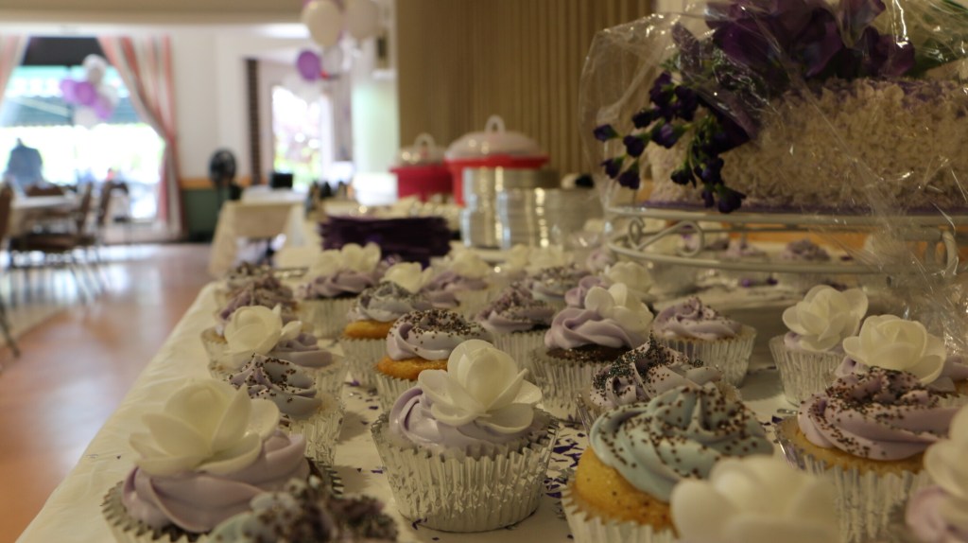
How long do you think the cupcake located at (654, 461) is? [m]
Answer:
roughly 0.074 m
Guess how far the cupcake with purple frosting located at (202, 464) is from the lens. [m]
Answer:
roughly 0.459 m
